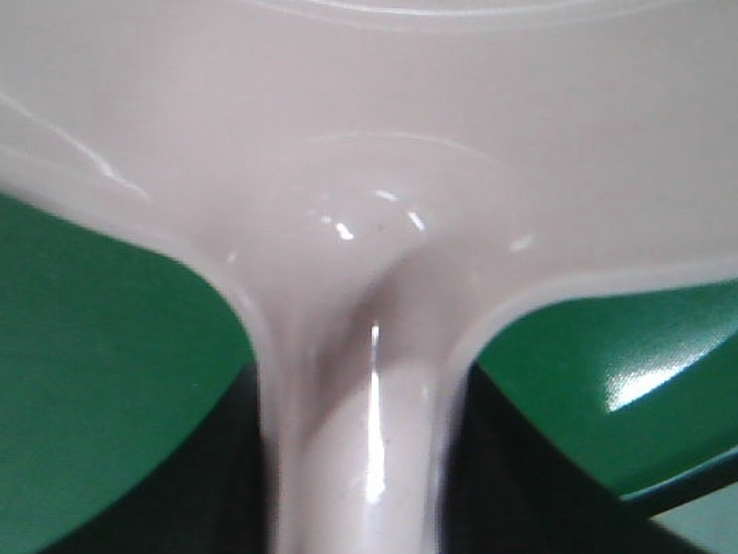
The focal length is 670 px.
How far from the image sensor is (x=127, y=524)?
7.1 cm

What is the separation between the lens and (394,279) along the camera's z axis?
10.8 centimetres

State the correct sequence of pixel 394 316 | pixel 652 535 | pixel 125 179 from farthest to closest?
pixel 125 179
pixel 394 316
pixel 652 535

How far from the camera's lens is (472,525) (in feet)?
0.237

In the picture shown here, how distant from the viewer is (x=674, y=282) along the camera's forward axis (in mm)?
163

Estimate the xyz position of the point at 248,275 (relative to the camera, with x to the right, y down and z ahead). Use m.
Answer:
(-0.025, 0.000, 0.136)

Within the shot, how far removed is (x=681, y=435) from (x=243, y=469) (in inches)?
7.33

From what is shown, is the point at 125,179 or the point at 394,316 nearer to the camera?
the point at 394,316

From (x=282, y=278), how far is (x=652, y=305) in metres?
0.128

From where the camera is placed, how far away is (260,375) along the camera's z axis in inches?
4.30

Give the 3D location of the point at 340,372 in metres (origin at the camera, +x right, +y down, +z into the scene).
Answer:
(-0.005, 0.016, 0.112)

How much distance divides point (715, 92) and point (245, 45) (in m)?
0.084

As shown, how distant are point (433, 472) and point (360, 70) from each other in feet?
0.250

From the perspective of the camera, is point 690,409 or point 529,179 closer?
point 529,179

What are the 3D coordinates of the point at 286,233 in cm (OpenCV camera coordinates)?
(-1.5, -0.8, 11.7)

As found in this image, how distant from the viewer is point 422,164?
12.8 cm

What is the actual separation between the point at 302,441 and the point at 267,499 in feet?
0.045

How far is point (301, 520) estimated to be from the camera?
0.240ft

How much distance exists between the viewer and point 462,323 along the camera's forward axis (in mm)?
121

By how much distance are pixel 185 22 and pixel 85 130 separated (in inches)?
1.08

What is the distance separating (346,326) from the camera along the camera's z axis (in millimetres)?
103

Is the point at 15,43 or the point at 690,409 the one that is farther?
the point at 690,409

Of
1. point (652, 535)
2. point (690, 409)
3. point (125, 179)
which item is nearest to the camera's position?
point (652, 535)
